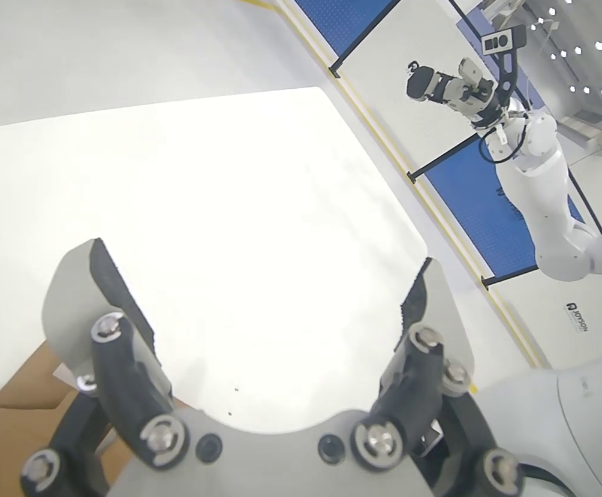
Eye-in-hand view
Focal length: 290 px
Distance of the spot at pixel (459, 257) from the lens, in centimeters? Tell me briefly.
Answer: The spot at pixel (459, 257) sits 318.9 centimetres from the camera.
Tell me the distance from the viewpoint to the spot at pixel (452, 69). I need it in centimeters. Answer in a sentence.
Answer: From the lens, the spot at pixel (452, 69) is about 261.8 centimetres away.
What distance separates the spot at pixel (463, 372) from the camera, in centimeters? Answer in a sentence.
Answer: In this image, the depth of the spot at pixel (463, 372) is roughly 8.9 centimetres.
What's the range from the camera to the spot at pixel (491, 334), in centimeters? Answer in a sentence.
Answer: In camera coordinates, the spot at pixel (491, 334) has a depth of 284.3 centimetres.
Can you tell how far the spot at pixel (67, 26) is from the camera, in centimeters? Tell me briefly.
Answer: The depth of the spot at pixel (67, 26) is 102.9 centimetres.
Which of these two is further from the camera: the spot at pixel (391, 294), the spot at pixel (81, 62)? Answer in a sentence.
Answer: Of the spot at pixel (391, 294) and the spot at pixel (81, 62), the camera is farther from the spot at pixel (81, 62).
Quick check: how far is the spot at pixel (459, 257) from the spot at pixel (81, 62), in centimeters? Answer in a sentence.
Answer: Measured point to point, the spot at pixel (459, 257) and the spot at pixel (81, 62) are 346.4 centimetres apart.
